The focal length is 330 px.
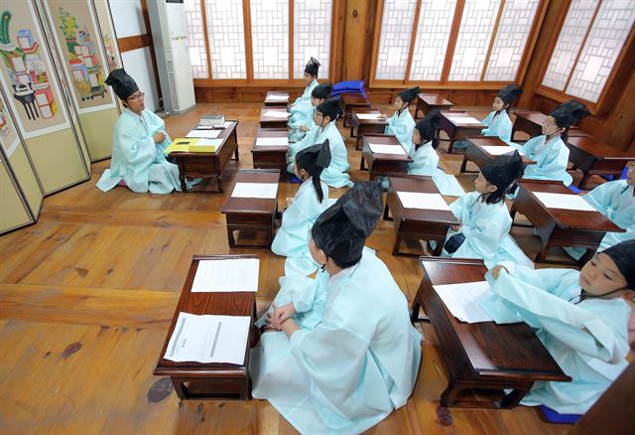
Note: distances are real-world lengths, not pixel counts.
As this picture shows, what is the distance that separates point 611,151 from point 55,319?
20.5 ft

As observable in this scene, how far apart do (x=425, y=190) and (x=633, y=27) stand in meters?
5.01

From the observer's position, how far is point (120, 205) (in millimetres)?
3746

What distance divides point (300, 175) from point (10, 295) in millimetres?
2409

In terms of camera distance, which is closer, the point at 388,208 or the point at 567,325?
the point at 567,325

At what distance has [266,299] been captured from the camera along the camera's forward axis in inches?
101

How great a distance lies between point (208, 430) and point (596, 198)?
4.09m

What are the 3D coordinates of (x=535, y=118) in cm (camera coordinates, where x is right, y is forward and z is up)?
(359, 542, 163)

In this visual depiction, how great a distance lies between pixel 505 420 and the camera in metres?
1.85

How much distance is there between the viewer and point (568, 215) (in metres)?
2.88

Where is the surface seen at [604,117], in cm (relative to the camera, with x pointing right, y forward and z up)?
(484, 554, 168)

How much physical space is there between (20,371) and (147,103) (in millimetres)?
5714

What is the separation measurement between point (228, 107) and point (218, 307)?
656cm

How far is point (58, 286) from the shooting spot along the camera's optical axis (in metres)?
2.61

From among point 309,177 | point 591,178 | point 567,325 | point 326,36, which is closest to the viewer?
point 567,325

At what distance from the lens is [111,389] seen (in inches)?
75.6

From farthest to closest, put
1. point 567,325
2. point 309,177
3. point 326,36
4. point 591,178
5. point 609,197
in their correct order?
1. point 326,36
2. point 591,178
3. point 609,197
4. point 309,177
5. point 567,325

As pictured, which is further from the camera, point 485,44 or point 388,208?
point 485,44

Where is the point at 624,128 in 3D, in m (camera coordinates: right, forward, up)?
(4.79, 5.14, 1.39)

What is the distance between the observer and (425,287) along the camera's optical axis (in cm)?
213

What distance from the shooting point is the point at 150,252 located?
303cm

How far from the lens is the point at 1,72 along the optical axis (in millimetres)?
2992

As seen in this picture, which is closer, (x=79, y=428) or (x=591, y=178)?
(x=79, y=428)
